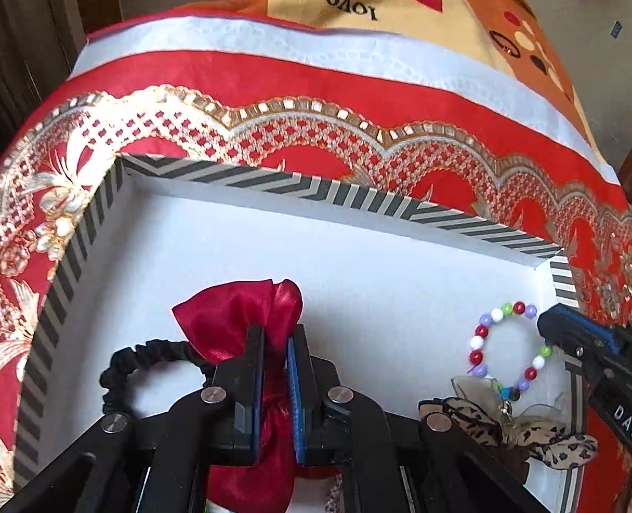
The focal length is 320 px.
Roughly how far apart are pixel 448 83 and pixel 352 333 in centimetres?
22.1

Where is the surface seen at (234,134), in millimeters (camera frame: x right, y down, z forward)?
(-52, -81, 194)

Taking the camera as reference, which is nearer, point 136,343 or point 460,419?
point 460,419

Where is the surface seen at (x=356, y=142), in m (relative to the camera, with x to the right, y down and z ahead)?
(0.029, -0.078, 0.209)

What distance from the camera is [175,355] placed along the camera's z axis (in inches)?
5.43

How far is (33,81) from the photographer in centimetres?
27.1

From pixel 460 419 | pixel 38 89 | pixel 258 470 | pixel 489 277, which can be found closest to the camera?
pixel 258 470

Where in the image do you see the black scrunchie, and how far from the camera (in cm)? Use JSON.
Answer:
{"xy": [145, 359], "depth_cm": 13.0}

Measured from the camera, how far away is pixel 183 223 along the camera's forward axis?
0.589ft

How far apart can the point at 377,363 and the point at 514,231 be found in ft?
0.435

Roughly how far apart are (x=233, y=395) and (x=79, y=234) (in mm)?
122

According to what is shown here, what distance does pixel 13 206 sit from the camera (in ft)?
0.507

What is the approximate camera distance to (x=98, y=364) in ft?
0.432

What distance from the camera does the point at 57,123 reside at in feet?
0.578

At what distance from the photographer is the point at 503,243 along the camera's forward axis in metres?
0.206

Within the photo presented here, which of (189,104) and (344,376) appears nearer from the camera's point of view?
(344,376)

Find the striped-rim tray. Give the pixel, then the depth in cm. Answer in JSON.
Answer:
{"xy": [344, 190], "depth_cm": 17.8}

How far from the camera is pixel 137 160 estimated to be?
0.157 metres

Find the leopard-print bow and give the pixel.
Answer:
(511, 430)

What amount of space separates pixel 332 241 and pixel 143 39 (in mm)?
226

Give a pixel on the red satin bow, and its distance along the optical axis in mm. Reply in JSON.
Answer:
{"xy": [240, 312], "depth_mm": 124}
